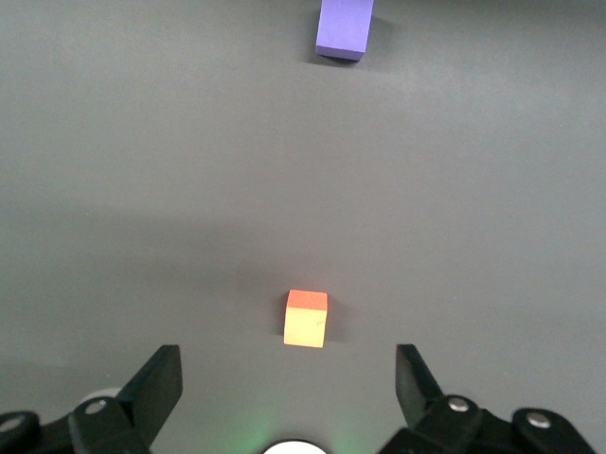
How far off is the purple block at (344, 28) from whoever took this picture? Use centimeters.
About 44.3 centimeters.
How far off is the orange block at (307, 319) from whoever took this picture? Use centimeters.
About 54.0 centimeters.
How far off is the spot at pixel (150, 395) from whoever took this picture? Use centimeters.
About 12.4 centimeters.
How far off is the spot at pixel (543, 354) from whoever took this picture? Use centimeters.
About 59.9 centimeters.
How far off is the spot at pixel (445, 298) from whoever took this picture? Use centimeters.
About 58.2 centimeters.
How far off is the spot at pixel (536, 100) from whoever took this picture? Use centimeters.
About 50.3 centimeters.
